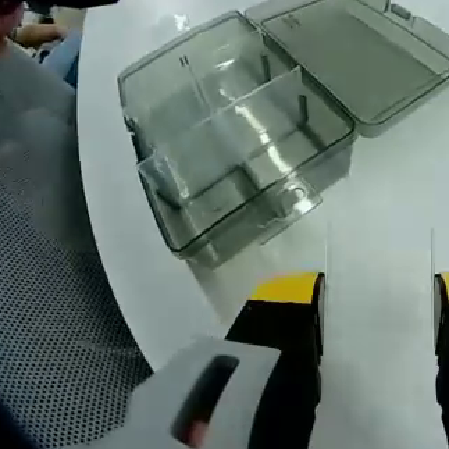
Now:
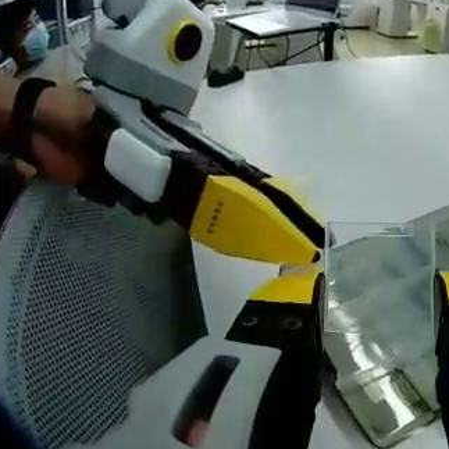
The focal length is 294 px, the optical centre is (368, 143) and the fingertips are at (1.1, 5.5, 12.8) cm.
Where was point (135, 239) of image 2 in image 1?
[24, 137]
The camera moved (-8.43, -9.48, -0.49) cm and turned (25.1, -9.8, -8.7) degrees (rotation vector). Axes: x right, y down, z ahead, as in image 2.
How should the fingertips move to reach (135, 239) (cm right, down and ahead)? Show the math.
Same point in image 1: (24, 137)
Lens distortion: too large to triangulate
Depth ~ 19.2 cm
Right of the camera ~ -21.1 cm
Down from the camera ~ 8.7 cm
From the fingertips = (right, down, depth) - fingertips = (-21.1, 8.7, 19.2) - (1.1, 5.5, 12.8) = (-22.2, 3.2, 6.4) cm
Between the fingers? no
